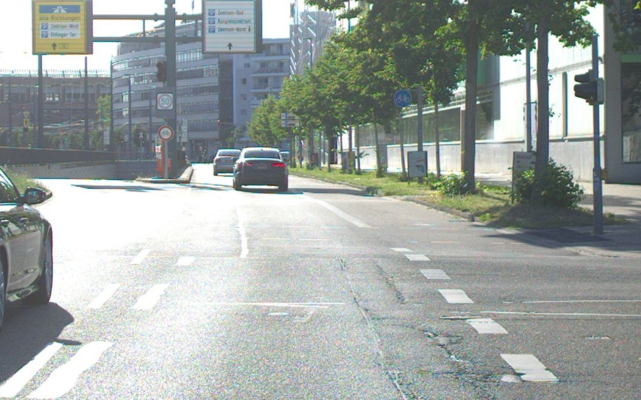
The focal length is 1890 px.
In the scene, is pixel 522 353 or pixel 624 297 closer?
pixel 522 353

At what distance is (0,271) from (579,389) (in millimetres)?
4500

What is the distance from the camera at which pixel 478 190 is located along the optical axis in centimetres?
4743

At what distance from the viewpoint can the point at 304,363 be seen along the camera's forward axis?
1294cm

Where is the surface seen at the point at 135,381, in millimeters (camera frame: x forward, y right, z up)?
(11843, -1158, -1130)

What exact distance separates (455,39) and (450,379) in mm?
36731

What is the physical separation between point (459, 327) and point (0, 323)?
3.95 metres

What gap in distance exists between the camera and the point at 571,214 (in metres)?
36.8

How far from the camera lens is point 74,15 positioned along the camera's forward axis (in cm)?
7885

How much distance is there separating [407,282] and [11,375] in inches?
351

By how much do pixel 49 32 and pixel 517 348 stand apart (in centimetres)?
6601

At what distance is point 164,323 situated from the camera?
1565 cm

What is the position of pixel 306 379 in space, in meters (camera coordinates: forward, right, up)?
(12.02, -0.09, -1.14)

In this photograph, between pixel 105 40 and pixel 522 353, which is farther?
pixel 105 40

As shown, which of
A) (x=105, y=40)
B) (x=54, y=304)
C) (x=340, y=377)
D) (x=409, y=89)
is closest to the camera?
(x=340, y=377)

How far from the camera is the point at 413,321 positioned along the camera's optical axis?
1615 centimetres

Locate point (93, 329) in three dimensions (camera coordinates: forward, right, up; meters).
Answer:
(15.11, -1.82, -1.03)

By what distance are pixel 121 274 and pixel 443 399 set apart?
33.9 feet

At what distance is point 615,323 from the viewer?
633 inches

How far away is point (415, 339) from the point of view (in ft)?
48.2

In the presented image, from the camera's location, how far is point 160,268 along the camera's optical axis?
22137 mm

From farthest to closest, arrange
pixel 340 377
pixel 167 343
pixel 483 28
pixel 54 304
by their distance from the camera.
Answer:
pixel 483 28
pixel 54 304
pixel 167 343
pixel 340 377

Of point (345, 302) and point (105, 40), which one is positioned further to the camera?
point (105, 40)
